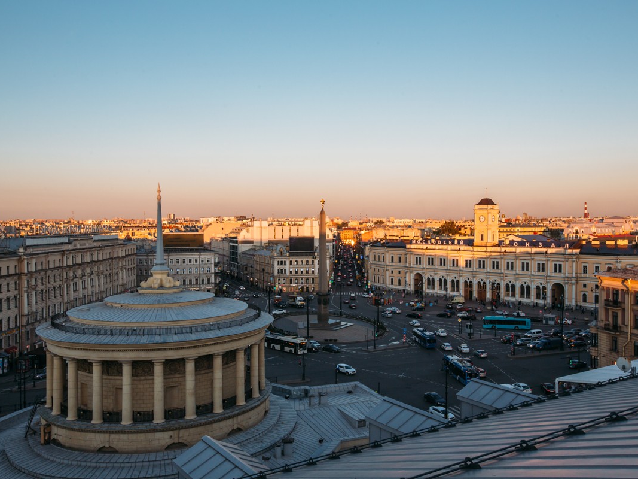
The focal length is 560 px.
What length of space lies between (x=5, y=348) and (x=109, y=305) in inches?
1425

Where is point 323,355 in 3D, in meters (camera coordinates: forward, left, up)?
(62.44, -0.55, -12.99)

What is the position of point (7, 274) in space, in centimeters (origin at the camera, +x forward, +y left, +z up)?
(6111, 3365, -379)

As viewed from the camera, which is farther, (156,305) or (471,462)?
(156,305)

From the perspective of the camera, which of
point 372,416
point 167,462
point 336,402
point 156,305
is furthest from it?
point 336,402

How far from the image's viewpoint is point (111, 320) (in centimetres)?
2792

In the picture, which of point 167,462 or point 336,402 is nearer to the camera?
point 167,462

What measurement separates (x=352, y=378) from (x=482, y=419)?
114 feet

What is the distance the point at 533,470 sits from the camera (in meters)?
10.1

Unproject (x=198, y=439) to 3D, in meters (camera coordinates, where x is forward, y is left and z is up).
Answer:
(26.93, 5.80, -9.62)

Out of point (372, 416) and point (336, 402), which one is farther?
point (336, 402)

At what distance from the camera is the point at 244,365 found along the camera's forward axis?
30073 millimetres

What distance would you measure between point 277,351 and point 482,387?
45.7 meters

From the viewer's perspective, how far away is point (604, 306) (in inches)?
1907

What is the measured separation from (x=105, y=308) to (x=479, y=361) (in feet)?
132

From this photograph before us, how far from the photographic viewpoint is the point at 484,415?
17780 mm

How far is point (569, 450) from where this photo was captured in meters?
10.9

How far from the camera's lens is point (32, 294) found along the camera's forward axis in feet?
217

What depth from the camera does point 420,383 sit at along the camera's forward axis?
4924 cm

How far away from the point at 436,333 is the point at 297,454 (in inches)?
1870

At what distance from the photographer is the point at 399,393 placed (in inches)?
1812

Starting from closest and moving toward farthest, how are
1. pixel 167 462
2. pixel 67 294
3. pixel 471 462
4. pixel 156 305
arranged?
1. pixel 471 462
2. pixel 167 462
3. pixel 156 305
4. pixel 67 294

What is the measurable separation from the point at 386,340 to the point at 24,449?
157 ft
